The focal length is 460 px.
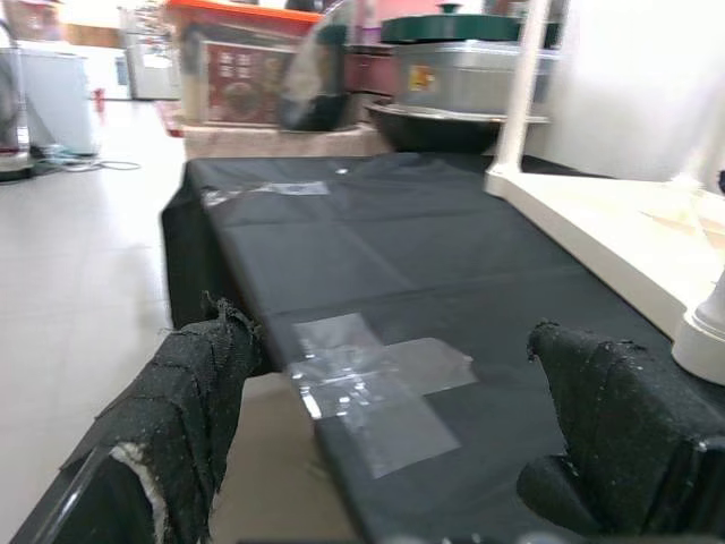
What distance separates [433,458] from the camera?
238 millimetres

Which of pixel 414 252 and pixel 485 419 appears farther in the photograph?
pixel 414 252

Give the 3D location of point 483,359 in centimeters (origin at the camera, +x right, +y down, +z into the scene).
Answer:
(8.0, 6.0, 32.2)

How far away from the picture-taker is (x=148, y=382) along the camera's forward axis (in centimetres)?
7.1

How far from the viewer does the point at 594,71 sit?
3.071ft

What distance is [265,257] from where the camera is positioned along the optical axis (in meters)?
0.447

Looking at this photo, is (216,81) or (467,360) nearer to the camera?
(467,360)

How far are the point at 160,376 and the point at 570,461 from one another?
2.97 inches

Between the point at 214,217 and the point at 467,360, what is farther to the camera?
the point at 214,217

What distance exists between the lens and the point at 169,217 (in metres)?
0.827

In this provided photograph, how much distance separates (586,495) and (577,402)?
0.016 m

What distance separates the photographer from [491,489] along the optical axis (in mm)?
224

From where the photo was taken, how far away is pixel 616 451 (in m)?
0.075

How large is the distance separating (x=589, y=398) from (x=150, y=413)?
7.3cm

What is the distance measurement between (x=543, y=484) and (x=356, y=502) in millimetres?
152

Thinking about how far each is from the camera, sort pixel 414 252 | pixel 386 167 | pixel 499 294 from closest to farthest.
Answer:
1. pixel 499 294
2. pixel 414 252
3. pixel 386 167

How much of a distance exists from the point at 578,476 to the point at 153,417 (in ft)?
0.242

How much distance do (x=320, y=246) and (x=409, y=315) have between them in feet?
0.501

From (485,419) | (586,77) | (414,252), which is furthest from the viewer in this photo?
(586,77)

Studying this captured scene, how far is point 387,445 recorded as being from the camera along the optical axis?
9.62 inches

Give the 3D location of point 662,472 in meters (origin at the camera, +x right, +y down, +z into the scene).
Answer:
(0.042, 0.028, 0.065)

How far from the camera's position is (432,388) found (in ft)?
0.954

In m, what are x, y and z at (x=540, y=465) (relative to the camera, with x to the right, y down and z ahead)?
(0.033, 0.037, 0.089)
